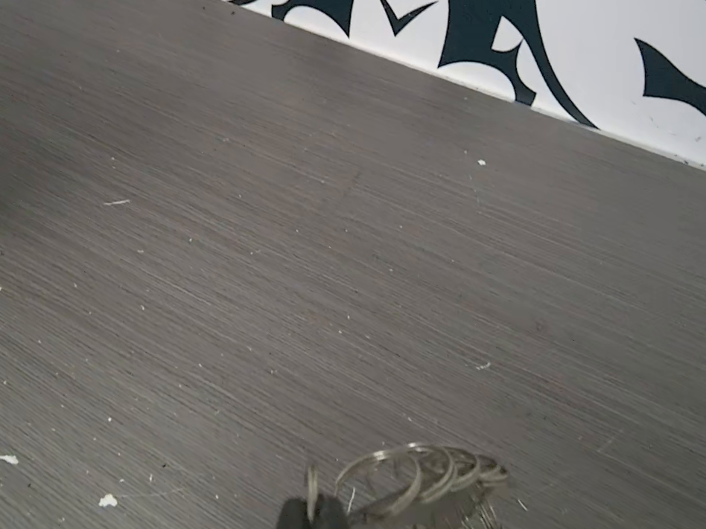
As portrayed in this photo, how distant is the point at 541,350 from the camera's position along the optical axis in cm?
40.4

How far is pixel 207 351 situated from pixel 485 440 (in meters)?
0.21

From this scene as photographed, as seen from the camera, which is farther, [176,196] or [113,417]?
[176,196]

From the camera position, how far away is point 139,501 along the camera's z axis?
31.4 cm

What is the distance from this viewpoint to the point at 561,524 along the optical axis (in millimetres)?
337

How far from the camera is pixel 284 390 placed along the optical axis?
0.36 meters

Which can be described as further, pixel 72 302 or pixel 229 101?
pixel 229 101

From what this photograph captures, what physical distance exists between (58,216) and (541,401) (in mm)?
426

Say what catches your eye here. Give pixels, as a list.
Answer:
- keyring (426, 482)

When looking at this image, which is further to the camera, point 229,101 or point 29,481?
point 229,101

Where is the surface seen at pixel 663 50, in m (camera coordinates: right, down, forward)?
(0.307, -0.202, 0.517)

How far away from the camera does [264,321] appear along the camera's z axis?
0.39m

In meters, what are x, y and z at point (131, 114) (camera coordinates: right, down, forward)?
(-0.240, -0.152, 0.512)

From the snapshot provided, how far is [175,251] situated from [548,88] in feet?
1.48

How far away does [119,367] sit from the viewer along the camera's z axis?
359 mm

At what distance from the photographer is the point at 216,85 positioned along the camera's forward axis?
54.9 centimetres

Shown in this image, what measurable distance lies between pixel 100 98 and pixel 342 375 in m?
0.39

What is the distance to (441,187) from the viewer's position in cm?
49.2
